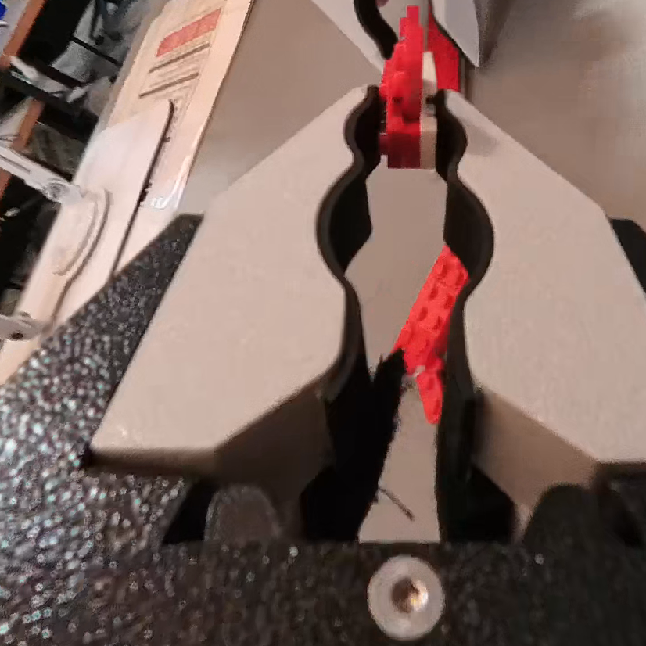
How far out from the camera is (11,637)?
0.058 metres

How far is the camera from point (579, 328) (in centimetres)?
7.7

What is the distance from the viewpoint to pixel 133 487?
0.229 feet

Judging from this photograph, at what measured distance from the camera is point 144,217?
453 mm

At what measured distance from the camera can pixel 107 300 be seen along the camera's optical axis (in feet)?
0.285

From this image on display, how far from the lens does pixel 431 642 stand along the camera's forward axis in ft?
0.180

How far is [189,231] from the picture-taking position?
95mm

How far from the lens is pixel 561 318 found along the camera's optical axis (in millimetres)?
78

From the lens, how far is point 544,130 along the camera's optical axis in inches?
7.95

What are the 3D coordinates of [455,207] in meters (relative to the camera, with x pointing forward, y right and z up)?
(0.101, 0.022, 0.020)

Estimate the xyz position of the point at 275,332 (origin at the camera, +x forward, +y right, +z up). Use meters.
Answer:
(0.081, -0.005, 0.000)
